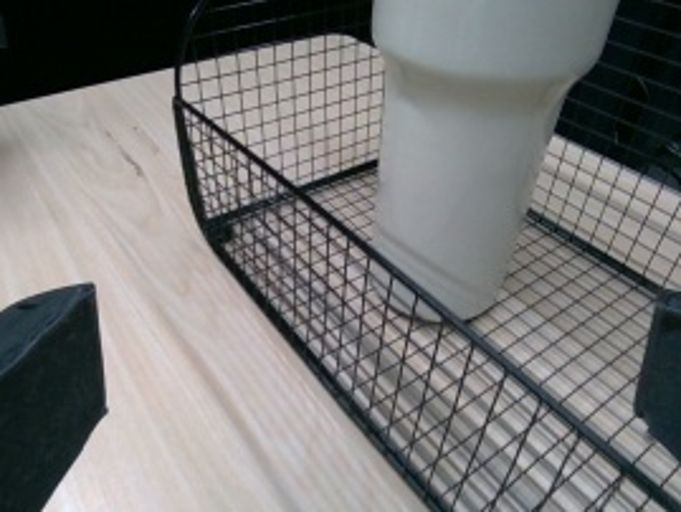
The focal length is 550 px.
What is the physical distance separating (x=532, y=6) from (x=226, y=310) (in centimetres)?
22.0

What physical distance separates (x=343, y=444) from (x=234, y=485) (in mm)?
53

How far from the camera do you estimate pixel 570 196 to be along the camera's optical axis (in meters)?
0.423

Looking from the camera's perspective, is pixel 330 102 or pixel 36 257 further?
pixel 330 102

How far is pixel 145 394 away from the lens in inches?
10.77

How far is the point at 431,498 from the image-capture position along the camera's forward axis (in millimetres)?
237

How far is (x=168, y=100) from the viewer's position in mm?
544

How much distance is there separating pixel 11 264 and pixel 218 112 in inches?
9.79

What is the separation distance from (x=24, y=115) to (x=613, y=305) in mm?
521

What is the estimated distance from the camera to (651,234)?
389mm

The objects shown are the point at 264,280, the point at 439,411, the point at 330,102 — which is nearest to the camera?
the point at 439,411

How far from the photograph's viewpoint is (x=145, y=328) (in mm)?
307

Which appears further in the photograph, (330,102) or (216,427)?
(330,102)

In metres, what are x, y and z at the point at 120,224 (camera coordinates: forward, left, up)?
(0.382, 0.156, 0.022)

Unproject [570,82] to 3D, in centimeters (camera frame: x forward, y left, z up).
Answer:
(22.6, -9.2, 7.0)

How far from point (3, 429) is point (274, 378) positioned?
0.229m

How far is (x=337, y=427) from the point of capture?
0.265 m

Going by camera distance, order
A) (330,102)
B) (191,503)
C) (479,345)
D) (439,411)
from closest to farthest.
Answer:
(479,345)
(191,503)
(439,411)
(330,102)

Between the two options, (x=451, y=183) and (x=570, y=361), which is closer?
(x=451, y=183)

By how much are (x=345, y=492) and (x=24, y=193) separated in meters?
0.331

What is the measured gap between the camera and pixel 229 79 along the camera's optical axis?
1.926ft

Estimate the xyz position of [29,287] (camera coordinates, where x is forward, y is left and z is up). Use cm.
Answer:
(32.9, 19.2, -2.0)

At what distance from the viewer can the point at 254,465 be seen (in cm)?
24.8
